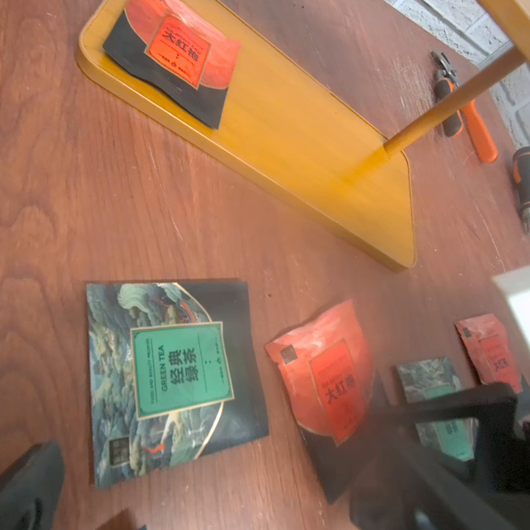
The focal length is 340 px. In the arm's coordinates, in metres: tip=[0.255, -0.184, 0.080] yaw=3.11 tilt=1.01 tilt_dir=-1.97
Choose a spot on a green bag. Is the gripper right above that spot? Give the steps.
Green bag: pixel (181, 383)
Going straight down, the gripper lands at: (145, 444)
Offset right in the picture: about 0.015 m
Offset up in the picture: about 0.024 m
Picture right, in the arm's axes = (cos(yaw), sin(yaw)) = (cos(3.11), sin(3.11)) = (-1.000, 0.032)
Picture up, in the arm's axes = (-sin(yaw), cos(yaw)) = (-0.032, -1.000)
Move = offset right * picture right + offset up * picture up = 0.015 * (-1.000, 0.032) + 0.024 * (-0.032, -1.000) = (-0.016, -0.024) m
Target = tip + move = (0.255, -0.184) + (-0.016, -0.024) = (0.239, -0.208) m
Distance to move = sqrt((-0.016)^2 + (-0.024)^2) = 0.029 m
Lined up (within 0.02 m)? 0.029 >= 0.02, so no
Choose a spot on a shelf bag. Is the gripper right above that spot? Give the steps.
Shelf bag: pixel (172, 50)
Going straight down, the gripper lands at: (145, 444)
Offset right in the picture: about -0.008 m, after correcting for the viewing angle (in raw pixels, the point is right of the landing spot)
Offset up in the picture: about 0.216 m
Picture right, in the arm's axes = (cos(yaw), sin(yaw)) = (cos(3.11), sin(3.11)) = (-1.000, 0.032)
Picture up, in the arm's axes = (-sin(yaw), cos(yaw)) = (-0.032, -1.000)
Move = offset right * picture right + offset up * picture up = -0.008 * (-1.000, 0.032) + 0.216 * (-0.032, -1.000) = (0.001, -0.216) m
Target = tip + move = (0.255, -0.184) + (0.001, -0.216) = (0.256, -0.400) m
Distance to move = sqrt(0.001^2 + (-0.216)^2) = 0.216 m
Lined up (within 0.02 m)? 0.216 >= 0.02, so no
